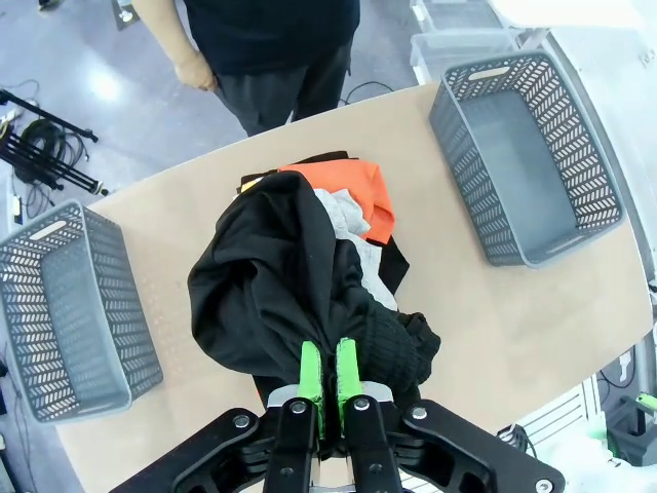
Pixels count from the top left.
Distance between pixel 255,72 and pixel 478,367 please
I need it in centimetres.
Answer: 66.7
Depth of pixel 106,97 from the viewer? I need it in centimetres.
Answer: 154.4
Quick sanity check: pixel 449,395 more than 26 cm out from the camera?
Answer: yes
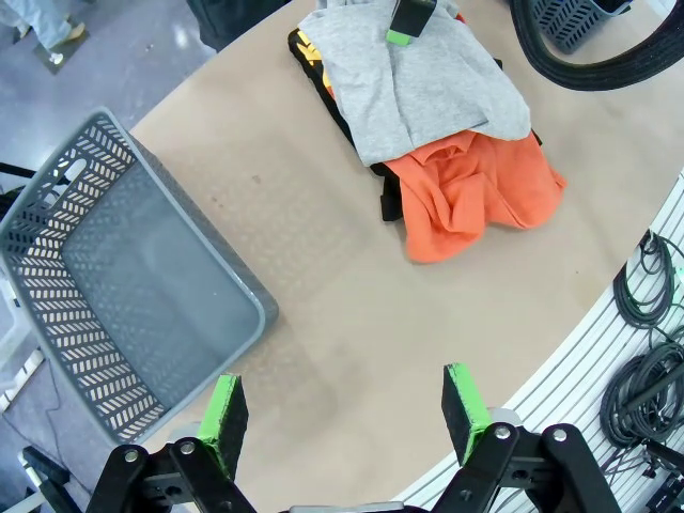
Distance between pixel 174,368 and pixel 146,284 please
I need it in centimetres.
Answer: 11.0
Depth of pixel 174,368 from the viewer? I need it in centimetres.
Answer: 43.3
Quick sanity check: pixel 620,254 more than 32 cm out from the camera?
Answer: yes
